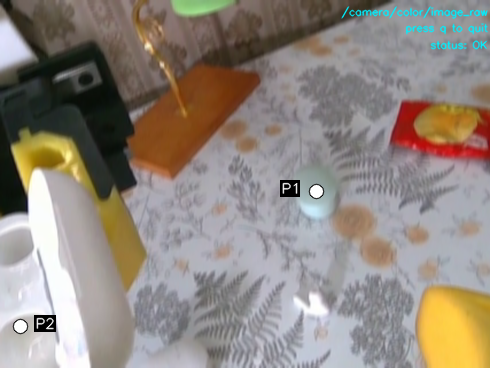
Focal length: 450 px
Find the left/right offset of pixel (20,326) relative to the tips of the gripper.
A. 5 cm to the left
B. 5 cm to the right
A

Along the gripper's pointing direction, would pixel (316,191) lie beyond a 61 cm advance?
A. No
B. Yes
A

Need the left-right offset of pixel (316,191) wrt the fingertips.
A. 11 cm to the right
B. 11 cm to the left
A

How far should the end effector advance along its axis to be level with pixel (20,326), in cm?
1 cm.

